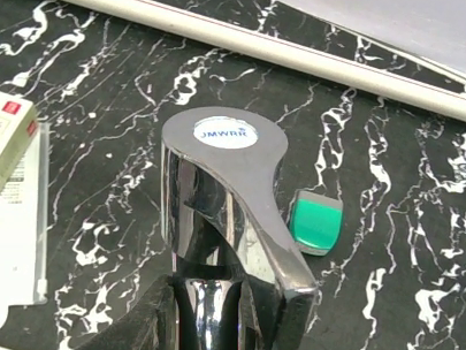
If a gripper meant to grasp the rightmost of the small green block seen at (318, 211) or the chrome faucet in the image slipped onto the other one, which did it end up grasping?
The chrome faucet
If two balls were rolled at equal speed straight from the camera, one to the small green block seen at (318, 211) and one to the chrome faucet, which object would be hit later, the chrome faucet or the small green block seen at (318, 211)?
The small green block
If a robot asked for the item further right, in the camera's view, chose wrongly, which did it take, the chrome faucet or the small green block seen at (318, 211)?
The chrome faucet
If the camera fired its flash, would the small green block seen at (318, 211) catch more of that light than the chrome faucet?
No
